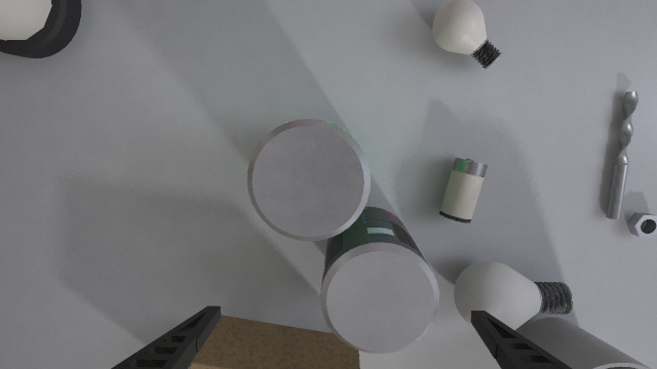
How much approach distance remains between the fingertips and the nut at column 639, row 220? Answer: ~19.0 cm
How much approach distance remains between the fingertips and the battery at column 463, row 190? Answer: ~17.4 cm
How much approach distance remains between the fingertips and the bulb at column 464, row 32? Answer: ~16.3 cm
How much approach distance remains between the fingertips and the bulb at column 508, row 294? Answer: ~14.5 cm
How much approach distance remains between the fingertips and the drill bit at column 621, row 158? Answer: ~19.2 cm
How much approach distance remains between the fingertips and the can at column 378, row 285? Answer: ~8.9 cm
